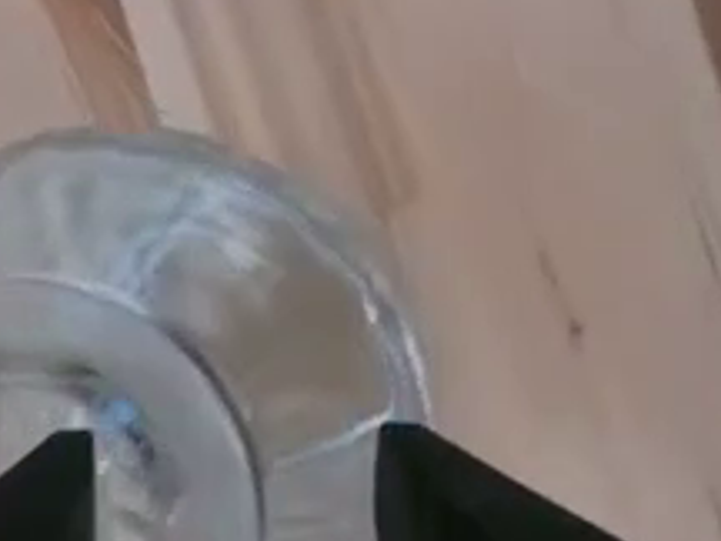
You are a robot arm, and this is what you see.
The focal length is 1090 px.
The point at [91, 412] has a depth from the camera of 4.6 in.
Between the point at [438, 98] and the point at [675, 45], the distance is 1.4 in.
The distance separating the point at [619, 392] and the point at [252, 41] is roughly 3.3 in.
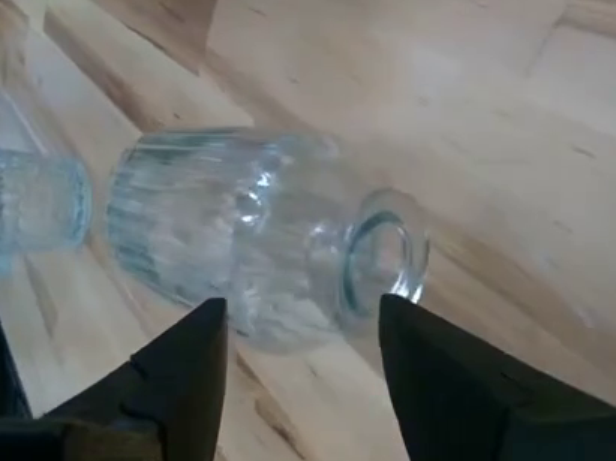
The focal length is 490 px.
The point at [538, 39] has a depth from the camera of 4.7 in.
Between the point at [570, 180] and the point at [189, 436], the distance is 3.9 in.
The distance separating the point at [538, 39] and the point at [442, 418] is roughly 3.6 in.
